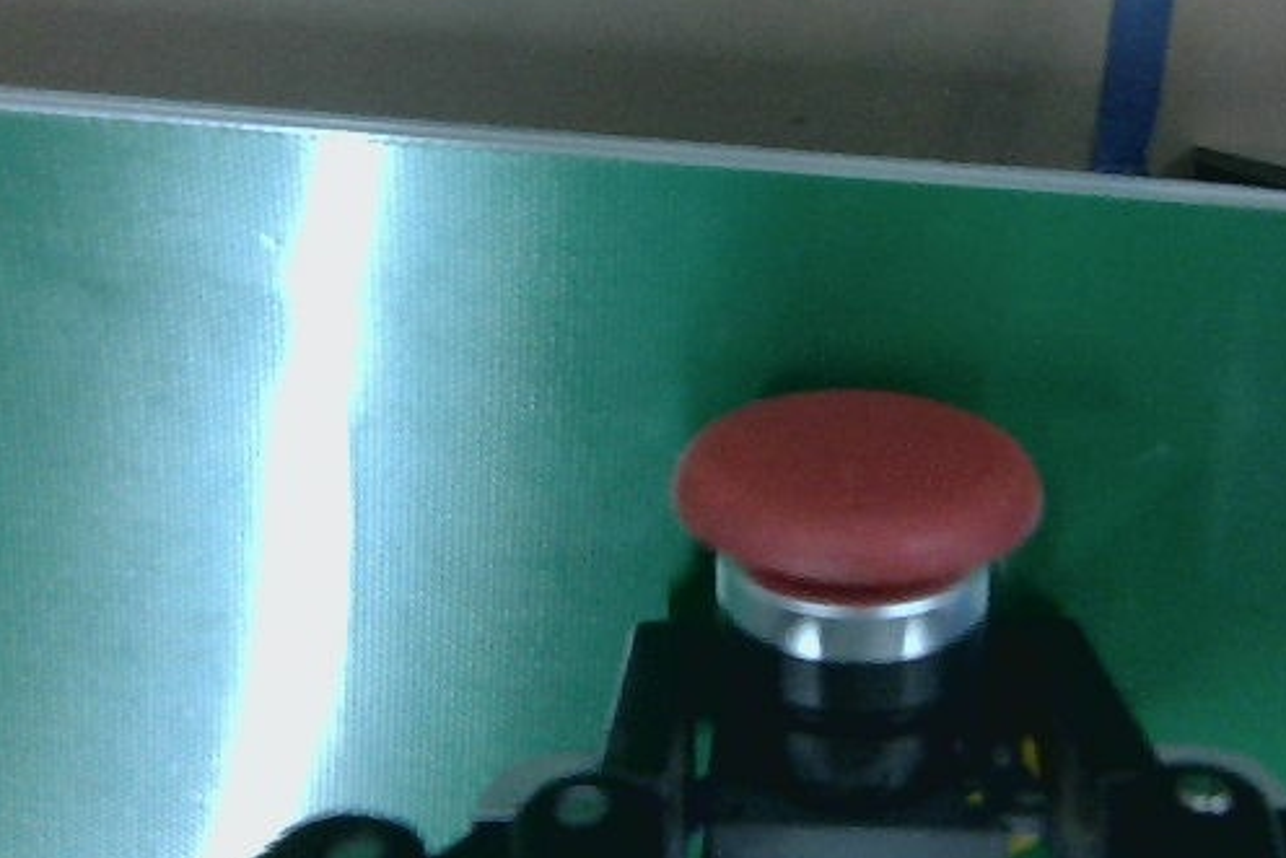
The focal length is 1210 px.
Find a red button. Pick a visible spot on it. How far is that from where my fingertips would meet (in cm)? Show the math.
Where the fingertips would meet: at (856, 690), depth ≈ 16.0 cm
Red button: at (846, 496), depth ≈ 12.9 cm
Ahead = object depth - fingertip depth = 12.9 - 16.0 = -3.1 cm
Right of the fingertips ≈ -0.3 cm
Down from the fingertips ≈ -3.2 cm
Distance = √(ahead² + right² + down²) = √((-3.1)² + (-0.3)² + (-3.2)²) = 4.5 cm
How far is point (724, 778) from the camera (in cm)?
12.0
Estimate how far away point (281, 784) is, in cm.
16.3
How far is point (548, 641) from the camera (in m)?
0.157
